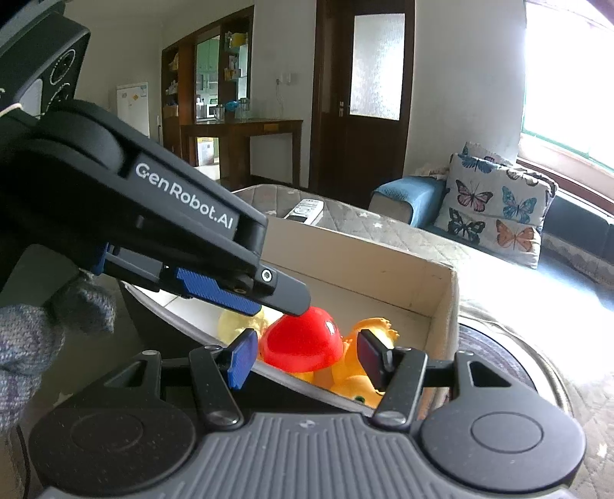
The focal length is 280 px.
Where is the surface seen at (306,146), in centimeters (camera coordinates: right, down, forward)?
(0.5, -105.3, 239.1)

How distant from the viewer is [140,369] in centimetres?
7.4

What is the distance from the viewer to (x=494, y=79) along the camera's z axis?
3.979 feet

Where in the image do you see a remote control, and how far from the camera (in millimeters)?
[305, 211], 529 millimeters

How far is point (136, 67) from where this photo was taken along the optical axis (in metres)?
2.991

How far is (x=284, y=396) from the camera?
0.160 m

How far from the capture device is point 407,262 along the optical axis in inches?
11.37

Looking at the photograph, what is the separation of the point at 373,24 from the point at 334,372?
104.49 inches

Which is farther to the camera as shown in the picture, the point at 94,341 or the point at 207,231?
the point at 94,341

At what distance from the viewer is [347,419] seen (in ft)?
0.183

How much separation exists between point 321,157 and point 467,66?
4.840 feet

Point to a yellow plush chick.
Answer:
[238, 321]

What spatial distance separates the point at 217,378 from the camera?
0.073m

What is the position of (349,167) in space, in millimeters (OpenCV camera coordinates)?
(380, -840, 2358)

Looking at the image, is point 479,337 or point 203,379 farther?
point 479,337

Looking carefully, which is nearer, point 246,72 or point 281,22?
point 281,22

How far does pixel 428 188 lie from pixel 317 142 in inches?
51.74

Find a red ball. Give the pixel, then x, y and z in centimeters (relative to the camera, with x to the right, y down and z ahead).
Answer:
(303, 342), at (-0.1, 4.9, 17.7)

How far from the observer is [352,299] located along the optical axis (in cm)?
32.5

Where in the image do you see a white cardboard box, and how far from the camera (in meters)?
(365,276), 0.322 meters

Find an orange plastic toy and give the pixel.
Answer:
(361, 380)

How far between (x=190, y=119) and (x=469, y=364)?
455.8cm
